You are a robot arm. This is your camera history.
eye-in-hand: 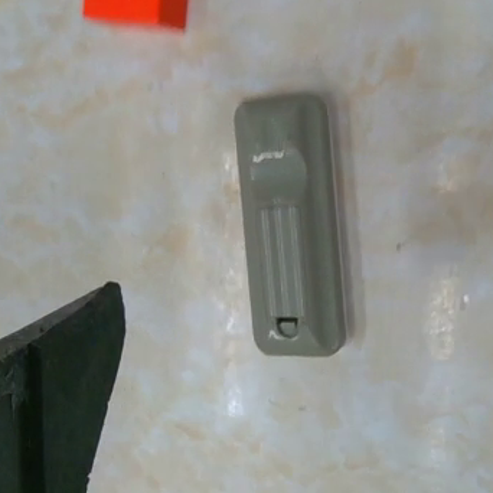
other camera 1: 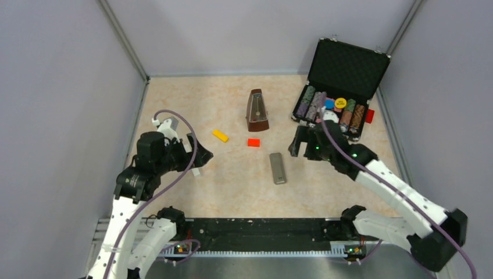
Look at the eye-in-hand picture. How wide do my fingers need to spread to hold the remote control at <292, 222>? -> 4.8 centimetres
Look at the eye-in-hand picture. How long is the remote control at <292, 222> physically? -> 13.1 centimetres
